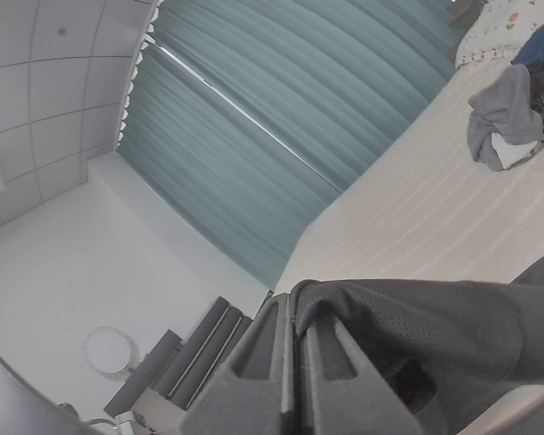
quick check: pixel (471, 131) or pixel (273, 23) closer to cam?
Pixel (471, 131)
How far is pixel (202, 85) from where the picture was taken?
5.7 ft
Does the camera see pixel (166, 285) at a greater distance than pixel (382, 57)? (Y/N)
Y
